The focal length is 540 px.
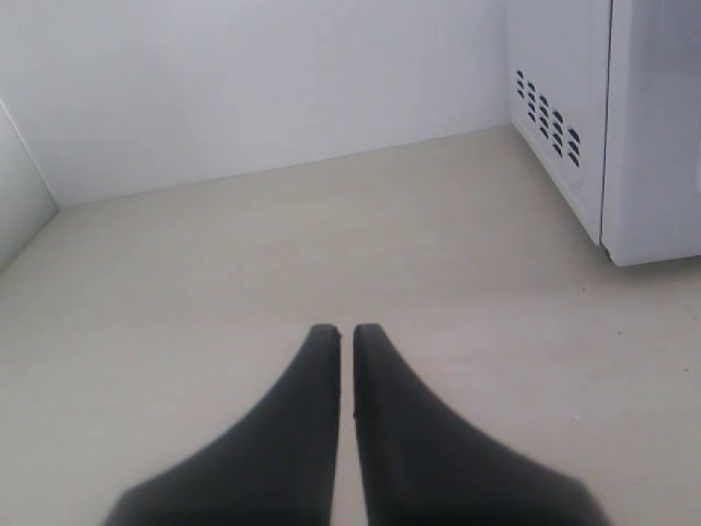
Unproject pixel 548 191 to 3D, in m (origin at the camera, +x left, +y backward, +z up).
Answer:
(-0.183, -0.497, 0.044)

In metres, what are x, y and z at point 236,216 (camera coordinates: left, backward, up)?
(0.123, -0.589, 0.024)

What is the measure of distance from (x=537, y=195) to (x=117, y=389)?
1.256 ft

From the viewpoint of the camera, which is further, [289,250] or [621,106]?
[289,250]

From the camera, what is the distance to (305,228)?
53.8cm

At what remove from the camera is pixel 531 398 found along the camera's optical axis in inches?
12.09

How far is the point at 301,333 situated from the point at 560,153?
0.256 metres

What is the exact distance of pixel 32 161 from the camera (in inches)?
26.53

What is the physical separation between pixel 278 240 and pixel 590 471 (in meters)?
0.341

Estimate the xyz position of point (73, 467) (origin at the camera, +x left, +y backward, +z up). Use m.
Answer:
(0.168, -0.334, -0.140)

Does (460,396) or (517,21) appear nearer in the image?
(460,396)

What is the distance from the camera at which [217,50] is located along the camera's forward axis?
593 mm

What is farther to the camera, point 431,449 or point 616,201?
point 616,201

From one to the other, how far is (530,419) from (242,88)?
0.475 metres

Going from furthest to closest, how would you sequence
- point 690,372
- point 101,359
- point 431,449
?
point 101,359 → point 690,372 → point 431,449

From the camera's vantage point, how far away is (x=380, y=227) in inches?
20.07

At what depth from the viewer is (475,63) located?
23.55 inches

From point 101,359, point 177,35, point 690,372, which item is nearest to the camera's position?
point 690,372

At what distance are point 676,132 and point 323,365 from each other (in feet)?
0.989

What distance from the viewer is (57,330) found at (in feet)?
1.535

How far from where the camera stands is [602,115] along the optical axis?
13.80 inches

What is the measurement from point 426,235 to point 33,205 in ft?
1.606

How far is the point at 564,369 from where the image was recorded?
0.319m
